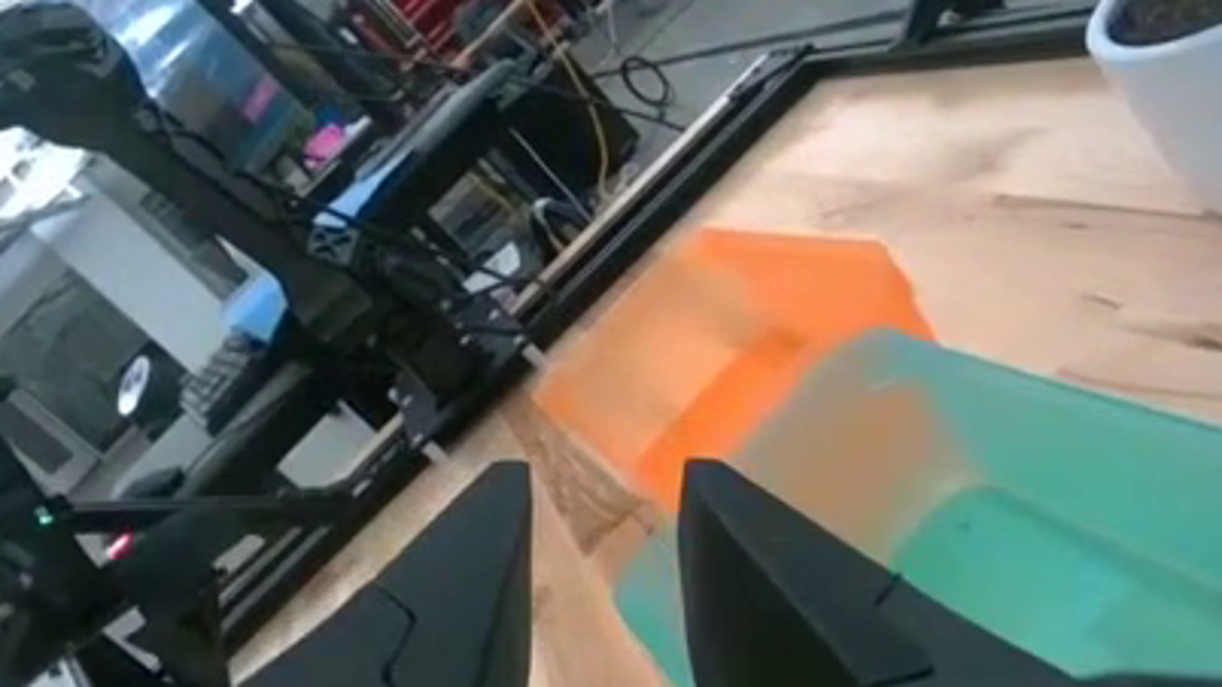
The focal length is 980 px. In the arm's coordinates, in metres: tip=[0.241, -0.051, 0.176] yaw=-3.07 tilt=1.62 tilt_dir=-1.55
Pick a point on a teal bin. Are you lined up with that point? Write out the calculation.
Teal bin: at (1156, 542)
Spot straight below the gripper: below the image
Offset right in the image ~ 0.067 m
Offset up in the image ~ 0.139 m
Image right, in the arm's axes = (cos(yaw), sin(yaw)) = (cos(-3.07), sin(-3.07)) = (-0.997, -0.072)
Image up, in the arm's axes = (-sin(yaw), cos(yaw)) = (0.072, -0.997)
Move = offset right * image right + offset up * image up = 0.067 * (-0.997, -0.072) + 0.139 * (0.072, -0.997) = (-0.057, -0.143) m
Target = tip + move = (0.241, -0.051) + (-0.057, -0.143) = (0.184, -0.194) m
Distance to move = sqrt((-0.057)**2 + (-0.143)**2) = 0.154 m
Lined up (within 0.02 m)? 0.154 >= 0.02, so no
